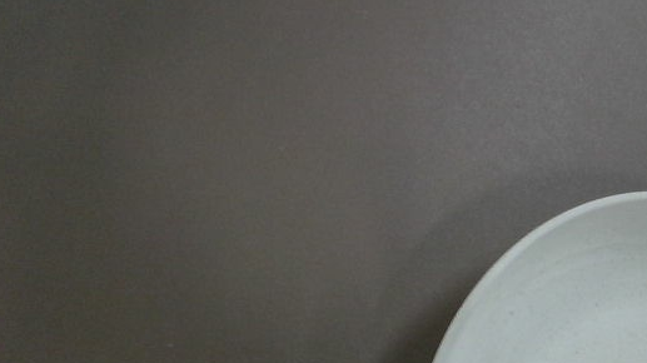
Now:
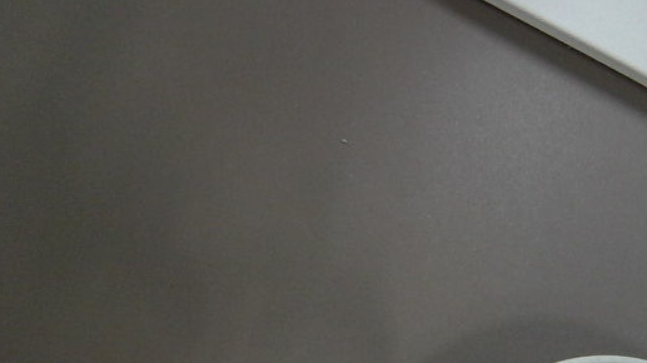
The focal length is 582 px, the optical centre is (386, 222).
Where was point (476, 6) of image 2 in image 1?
out of view
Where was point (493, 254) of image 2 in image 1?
[530, 98]
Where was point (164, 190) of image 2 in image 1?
[153, 17]
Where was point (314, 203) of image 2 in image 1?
[324, 36]
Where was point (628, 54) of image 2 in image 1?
out of view
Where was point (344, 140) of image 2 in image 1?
out of view
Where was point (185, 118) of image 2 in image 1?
out of view
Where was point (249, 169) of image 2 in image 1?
out of view
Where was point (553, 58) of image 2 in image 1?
out of view
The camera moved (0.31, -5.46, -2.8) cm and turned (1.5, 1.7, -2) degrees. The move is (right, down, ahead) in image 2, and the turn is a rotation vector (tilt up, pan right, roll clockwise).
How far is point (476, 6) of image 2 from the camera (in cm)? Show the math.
Same point in image 1: out of view, so can't triangulate
Depth by eye ≈ 28.8 cm
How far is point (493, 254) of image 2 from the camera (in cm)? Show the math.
Same point in image 1: (530, 98)
Lens distortion: small
Without the rotation = (530, 98) rotated by (-1.5, -1.7, 2) degrees = (515, 119)
Disparity in y = 119 - 254 = -135 px
Pixels from centre = 119 - 222 = -103 px
Depth = (focal length * move down - pixels from centre * move ahead) / disparity = (582 * (-5.46) - (-103) * (-2.8)) / (-135) = (-3177.72 - 288.4) / (-135) = -3466.12 / (-135) = 25.7 cm
